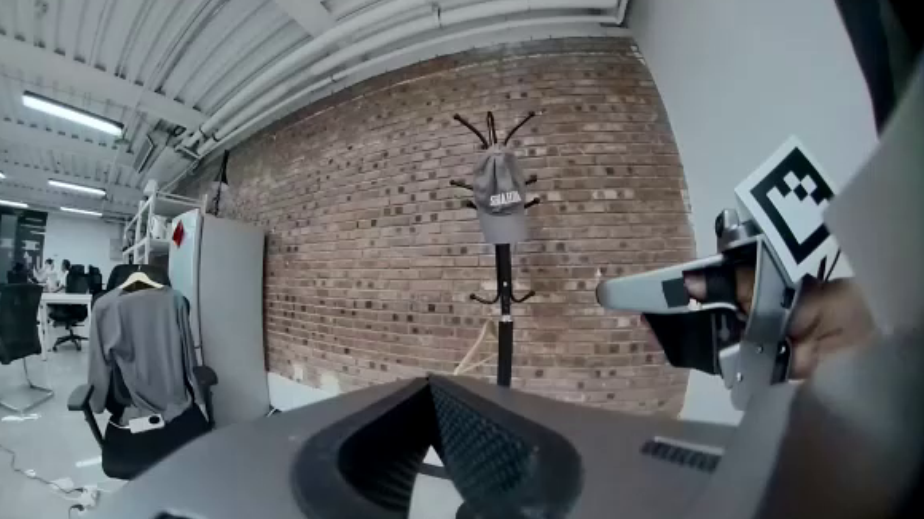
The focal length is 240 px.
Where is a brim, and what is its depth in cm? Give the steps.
Location: (508, 228)
Edge pixels: (481, 226), (526, 226)
Size in pixels = 526 - 481 = 45 px
Actual size ~ 12.7 cm
Depth = focal length * actual size / size in pixels = 240 * 12.7 / 45 = 67.7 cm
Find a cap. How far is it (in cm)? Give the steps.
Location: (497, 182)
Edge pixels: (497, 145), (501, 242)
Size in pixels = sqrt((501 - 497)**2 + (242 - 145)**2) = 97 px
Actual size ~ 27.1 cm
Depth = focal length * actual size / size in pixels = 240 * 27.1 / 97 = 67.1 cm
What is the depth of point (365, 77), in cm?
154.8
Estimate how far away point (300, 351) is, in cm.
152.8
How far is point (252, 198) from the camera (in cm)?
185.1
